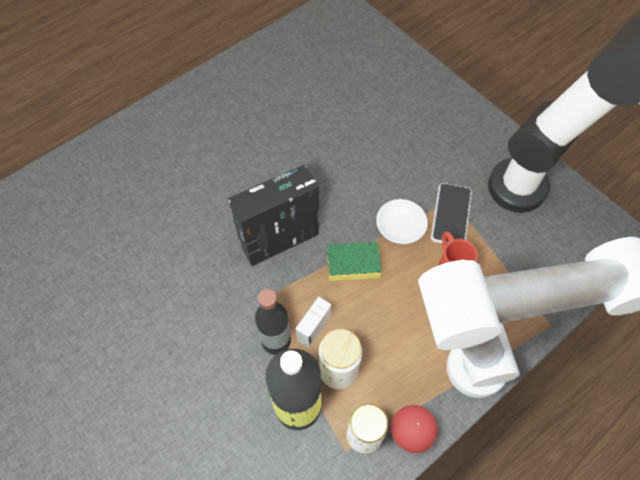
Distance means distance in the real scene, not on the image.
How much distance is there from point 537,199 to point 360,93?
0.51 metres

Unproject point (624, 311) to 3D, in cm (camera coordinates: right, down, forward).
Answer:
(48.2, 11.3, 94.1)

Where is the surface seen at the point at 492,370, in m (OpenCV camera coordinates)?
(0.301, 0.228, 1.038)

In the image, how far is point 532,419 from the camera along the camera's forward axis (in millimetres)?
1783

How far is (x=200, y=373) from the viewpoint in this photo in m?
1.17

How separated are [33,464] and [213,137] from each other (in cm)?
79.3

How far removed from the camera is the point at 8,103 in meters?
2.35

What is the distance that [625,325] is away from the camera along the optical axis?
191.9cm

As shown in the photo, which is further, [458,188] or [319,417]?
[458,188]

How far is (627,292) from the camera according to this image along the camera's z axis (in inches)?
35.06

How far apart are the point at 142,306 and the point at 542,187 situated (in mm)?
909

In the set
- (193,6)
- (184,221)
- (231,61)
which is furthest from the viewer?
(193,6)

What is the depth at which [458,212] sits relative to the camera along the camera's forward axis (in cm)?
133.2

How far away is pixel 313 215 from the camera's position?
48.31 inches

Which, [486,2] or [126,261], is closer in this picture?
[126,261]

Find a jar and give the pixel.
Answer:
(339,358)

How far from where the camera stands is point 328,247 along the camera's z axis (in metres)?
1.27

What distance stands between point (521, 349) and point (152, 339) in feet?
2.44
